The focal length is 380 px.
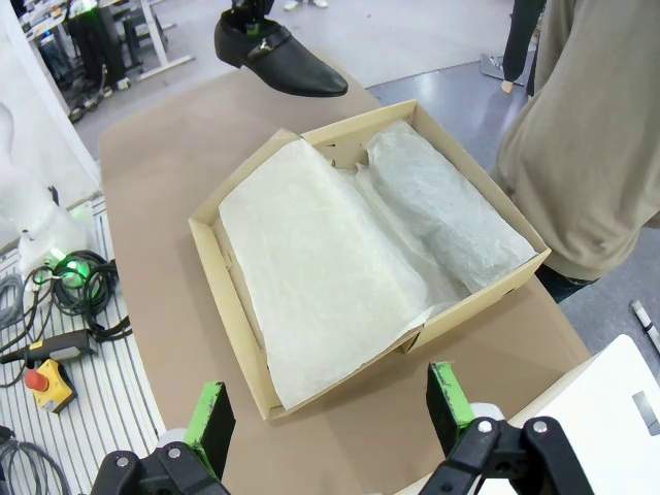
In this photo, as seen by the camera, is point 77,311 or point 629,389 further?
point 77,311

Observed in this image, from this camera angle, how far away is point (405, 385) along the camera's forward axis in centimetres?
44.5

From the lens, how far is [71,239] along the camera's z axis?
65.1cm

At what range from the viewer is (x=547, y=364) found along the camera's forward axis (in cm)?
41.6

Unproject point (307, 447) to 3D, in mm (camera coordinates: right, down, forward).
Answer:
(-20, 233, 430)

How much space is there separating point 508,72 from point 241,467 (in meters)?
2.176

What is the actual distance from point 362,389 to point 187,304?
29.7cm

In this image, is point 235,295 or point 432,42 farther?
point 432,42

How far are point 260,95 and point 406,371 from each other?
65.6cm

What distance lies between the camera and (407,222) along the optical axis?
0.522 metres

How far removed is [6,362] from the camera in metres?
0.584

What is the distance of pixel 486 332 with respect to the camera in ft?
1.489

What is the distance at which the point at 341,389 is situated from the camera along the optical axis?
0.459 m

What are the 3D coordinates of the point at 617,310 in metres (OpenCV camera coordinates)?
(1.178, 0.207, 1.180)

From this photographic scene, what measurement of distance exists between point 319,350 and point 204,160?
492 mm

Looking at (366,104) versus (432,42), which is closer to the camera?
(366,104)

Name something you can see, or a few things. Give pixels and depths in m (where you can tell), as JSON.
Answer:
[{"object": "shoe", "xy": [277, 58]}, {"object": "red button", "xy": [32, 380], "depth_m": 0.490}, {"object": "tan box", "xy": [242, 355]}]

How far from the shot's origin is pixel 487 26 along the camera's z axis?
7.156 ft
